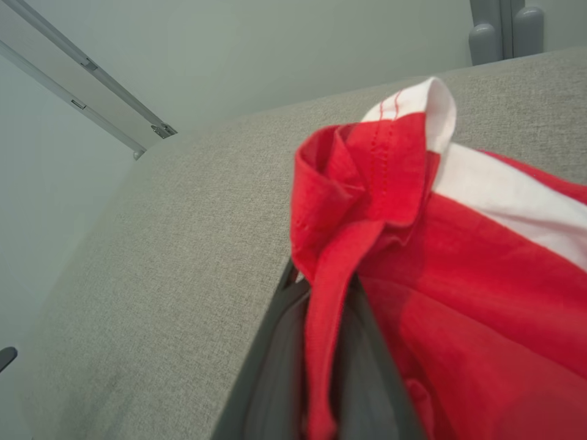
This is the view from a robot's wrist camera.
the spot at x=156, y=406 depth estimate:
22 centimeters
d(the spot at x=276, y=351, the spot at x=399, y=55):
61 centimeters
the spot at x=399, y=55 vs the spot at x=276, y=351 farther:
the spot at x=399, y=55
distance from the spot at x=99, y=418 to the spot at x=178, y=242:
16 centimeters
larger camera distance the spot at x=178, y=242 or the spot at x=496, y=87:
the spot at x=178, y=242
